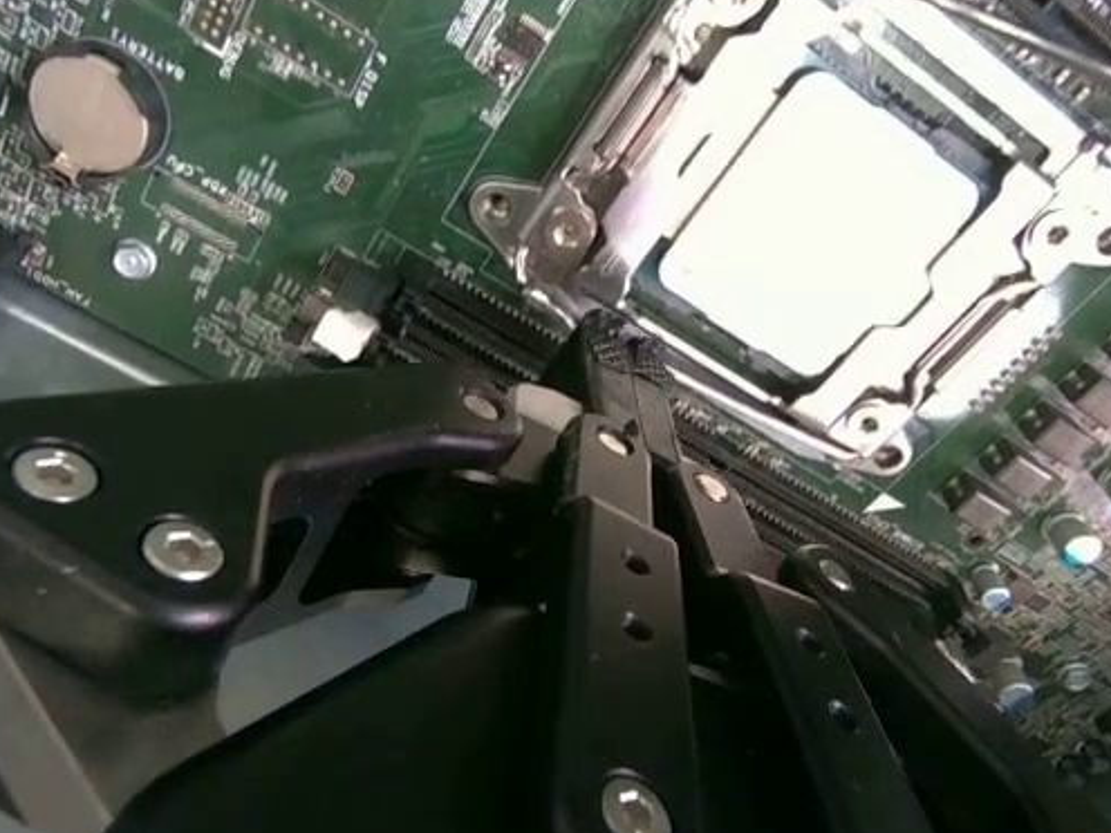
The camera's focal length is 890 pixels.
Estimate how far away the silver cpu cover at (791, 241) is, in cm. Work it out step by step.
Real size ≈ 7.4 cm
Edge pixels: (697, 387), (939, 13)
Size in pixels = √((939 - 697)² + (387 - 13)²) = 445 px
Distance = focal length × real size / size in pixels = 890 × 7.4 / 445 = 14.8 cm
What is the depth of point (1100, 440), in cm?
17.7
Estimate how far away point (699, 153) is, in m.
0.145
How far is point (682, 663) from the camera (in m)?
0.081
